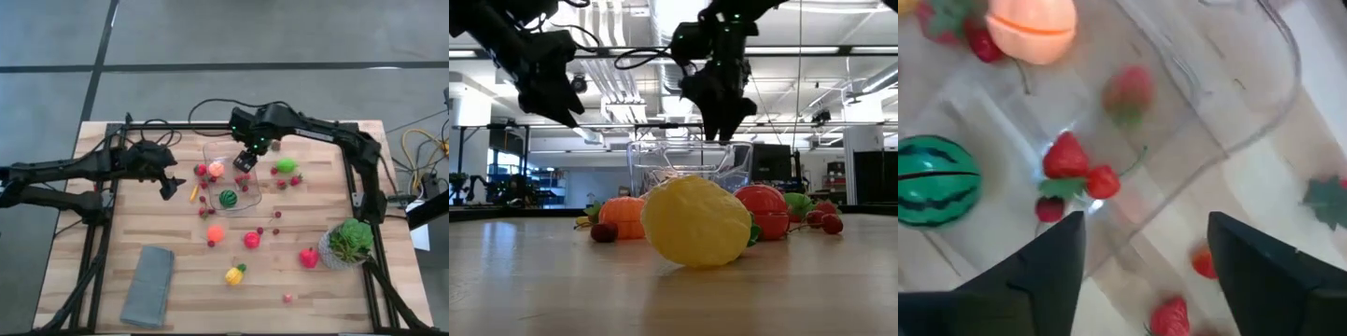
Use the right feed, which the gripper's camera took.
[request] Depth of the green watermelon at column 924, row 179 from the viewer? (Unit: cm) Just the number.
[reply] 18.2
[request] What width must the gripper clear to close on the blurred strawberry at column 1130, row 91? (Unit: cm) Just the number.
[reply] 3.4
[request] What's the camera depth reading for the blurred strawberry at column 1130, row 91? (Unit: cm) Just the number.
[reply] 23.2
